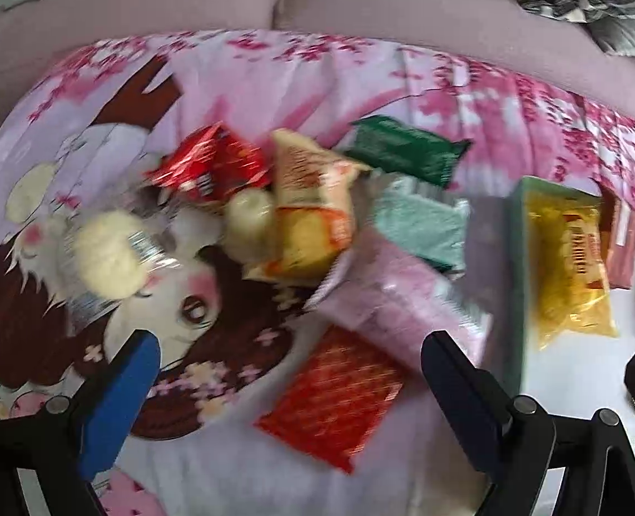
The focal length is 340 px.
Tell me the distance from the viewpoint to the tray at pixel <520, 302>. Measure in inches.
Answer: 7 inches
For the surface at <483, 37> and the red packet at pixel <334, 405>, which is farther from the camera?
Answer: The surface at <483, 37>
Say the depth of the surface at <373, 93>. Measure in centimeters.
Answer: 27 centimeters
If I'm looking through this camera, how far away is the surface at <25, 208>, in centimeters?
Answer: 21 centimeters
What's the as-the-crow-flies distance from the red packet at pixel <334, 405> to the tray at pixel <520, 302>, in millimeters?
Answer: 127 millimeters
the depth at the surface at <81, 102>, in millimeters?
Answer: 265 millimeters
